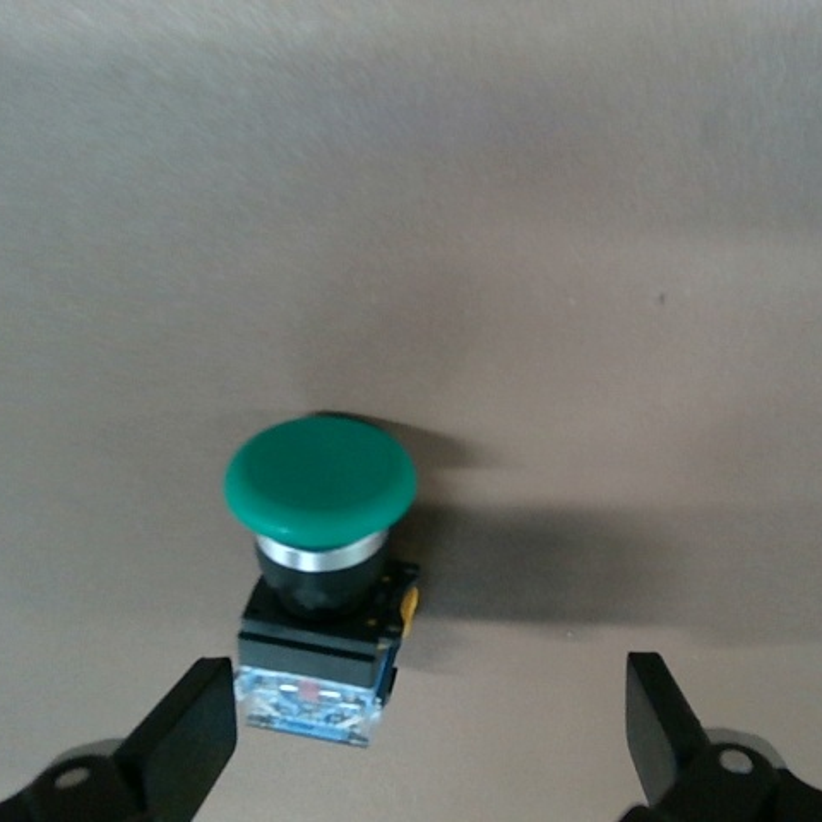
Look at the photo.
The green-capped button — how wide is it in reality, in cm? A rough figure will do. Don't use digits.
four centimetres
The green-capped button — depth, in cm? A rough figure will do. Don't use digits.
fourteen centimetres
